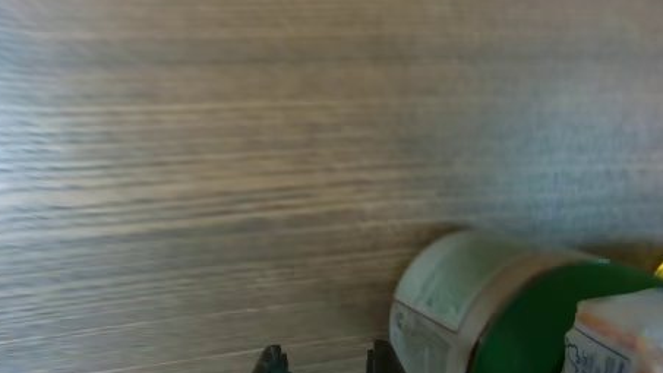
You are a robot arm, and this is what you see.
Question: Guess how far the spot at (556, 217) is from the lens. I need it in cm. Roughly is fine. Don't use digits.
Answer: nineteen centimetres

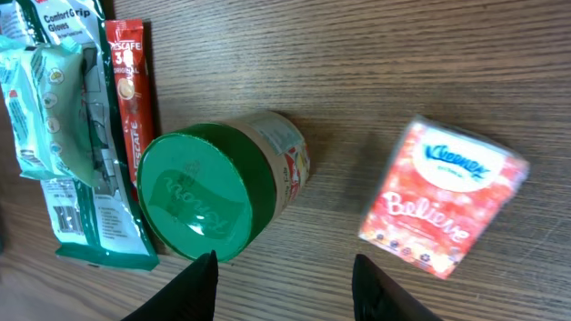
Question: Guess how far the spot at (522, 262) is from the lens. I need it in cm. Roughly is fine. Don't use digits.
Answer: sixteen centimetres

